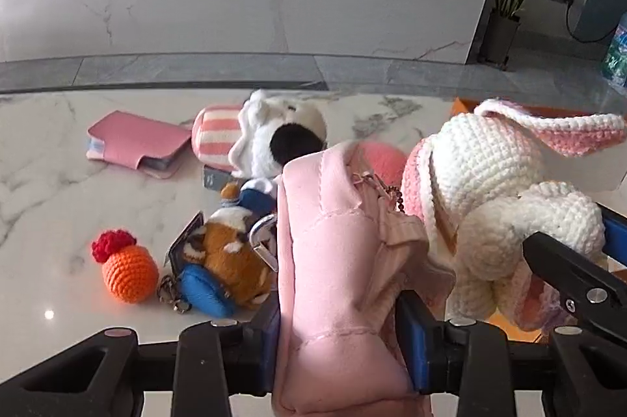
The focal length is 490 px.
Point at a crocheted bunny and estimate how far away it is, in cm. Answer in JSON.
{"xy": [475, 182], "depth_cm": 20.4}
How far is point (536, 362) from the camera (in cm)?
8.8
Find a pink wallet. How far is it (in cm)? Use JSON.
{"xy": [124, 138], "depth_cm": 43.2}
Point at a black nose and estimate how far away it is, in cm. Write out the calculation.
Location: (291, 141)
Endpoints: (270, 150), (313, 132)
Size in pixels = sqrt((313 - 270)**2 + (150 - 132)**2) = 47 px
Physical size ~ 3.7 cm
Depth = focal length * physical size / size in pixels = 490 * 3.7 / 47 = 38.6 cm
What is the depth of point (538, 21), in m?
2.082
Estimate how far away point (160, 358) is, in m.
0.091
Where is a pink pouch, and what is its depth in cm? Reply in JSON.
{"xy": [348, 252], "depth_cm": 12.3}
